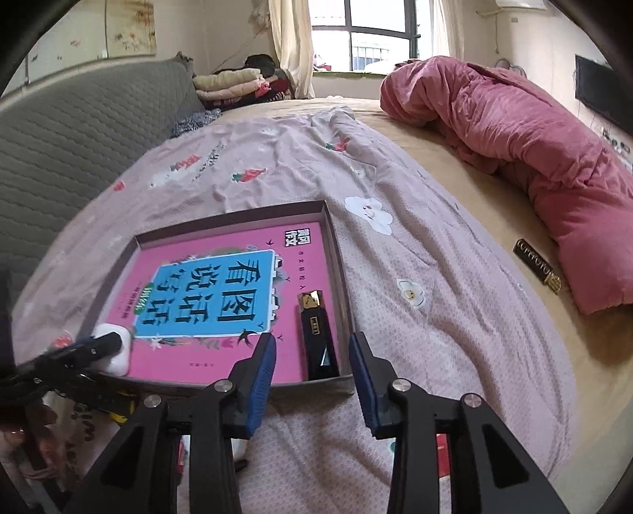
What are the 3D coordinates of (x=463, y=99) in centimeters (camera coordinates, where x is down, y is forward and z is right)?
(-49.3, 44.0, 41.3)

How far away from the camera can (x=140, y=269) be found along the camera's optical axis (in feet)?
0.94

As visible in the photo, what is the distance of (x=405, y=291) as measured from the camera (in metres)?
0.24

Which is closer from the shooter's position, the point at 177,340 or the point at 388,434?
the point at 388,434

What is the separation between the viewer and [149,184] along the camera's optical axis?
50.2 centimetres

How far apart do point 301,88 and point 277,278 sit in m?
2.46

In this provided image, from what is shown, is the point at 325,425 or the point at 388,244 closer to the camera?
the point at 325,425

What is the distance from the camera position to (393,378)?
0.08m

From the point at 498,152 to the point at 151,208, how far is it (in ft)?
2.42

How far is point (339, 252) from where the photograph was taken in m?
0.23

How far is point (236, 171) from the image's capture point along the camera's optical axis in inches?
18.58

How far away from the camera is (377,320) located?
0.20 m

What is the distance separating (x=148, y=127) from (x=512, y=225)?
1.44 metres

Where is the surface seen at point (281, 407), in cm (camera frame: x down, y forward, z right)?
(10.1, 16.8, -2.5)

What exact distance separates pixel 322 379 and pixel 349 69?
11.906 ft

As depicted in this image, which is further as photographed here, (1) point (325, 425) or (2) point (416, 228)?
(2) point (416, 228)

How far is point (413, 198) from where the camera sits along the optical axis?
1.073 ft

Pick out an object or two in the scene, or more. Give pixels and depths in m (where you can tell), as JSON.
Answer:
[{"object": "gold cap", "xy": [309, 301], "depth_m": 0.198}, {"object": "rolled pink quilt", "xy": [534, 131]}, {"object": "grey padded headboard", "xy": [79, 131]}]
